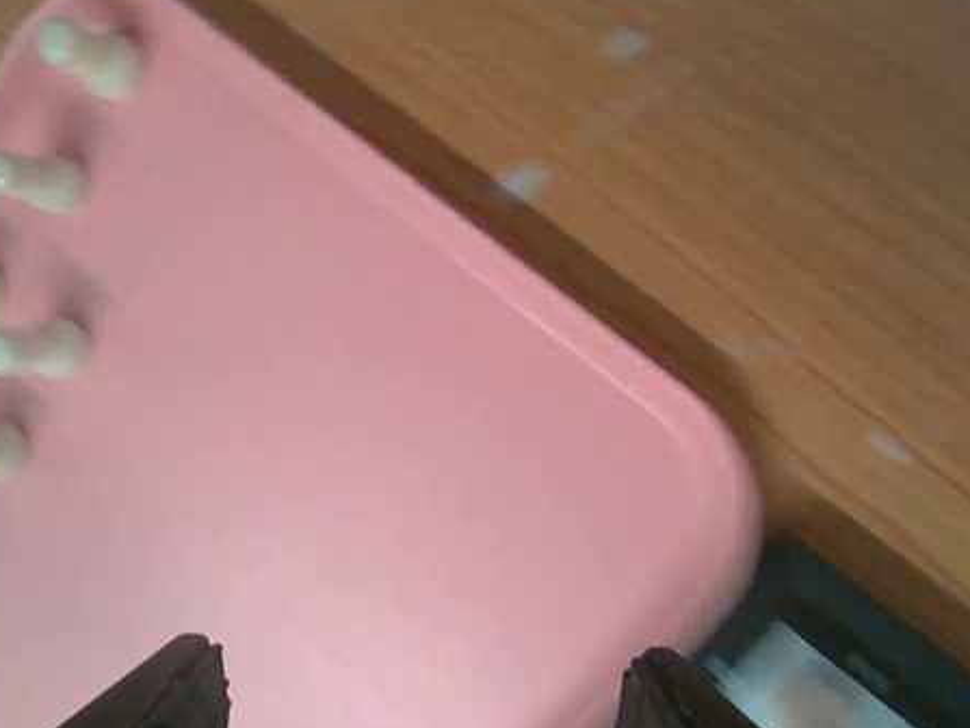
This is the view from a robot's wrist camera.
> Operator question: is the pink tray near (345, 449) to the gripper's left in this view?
yes
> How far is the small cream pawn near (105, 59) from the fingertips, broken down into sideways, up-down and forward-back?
left: 3.2 in; up: 2.2 in; forward: 5.9 in
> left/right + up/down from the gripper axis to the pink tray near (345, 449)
left: 0.9 in; down: 1.4 in
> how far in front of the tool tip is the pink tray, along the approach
4.5 in
